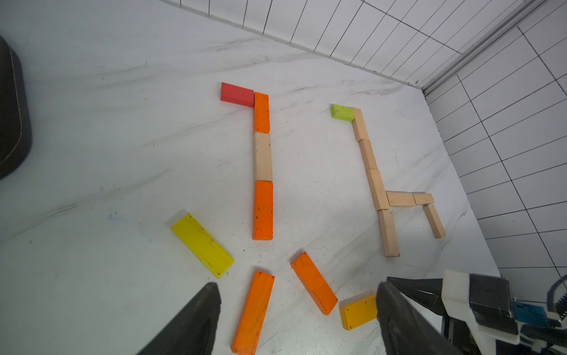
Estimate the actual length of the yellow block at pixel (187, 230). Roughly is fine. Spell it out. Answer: Eighty-eight millimetres.
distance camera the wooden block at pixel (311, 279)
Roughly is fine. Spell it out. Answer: Three hundred ten millimetres.
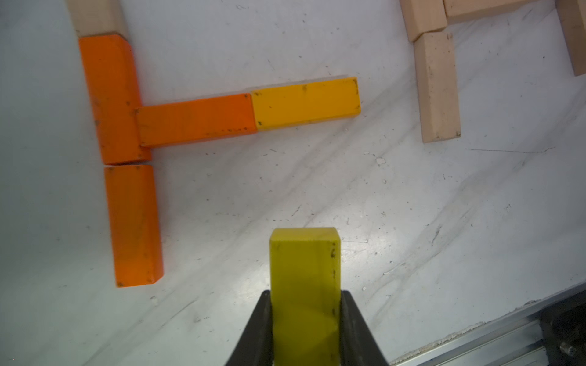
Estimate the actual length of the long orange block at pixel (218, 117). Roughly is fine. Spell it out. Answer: Eighty-nine millimetres.
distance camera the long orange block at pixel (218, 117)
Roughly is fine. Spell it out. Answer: One hundred sixty-two millimetres.
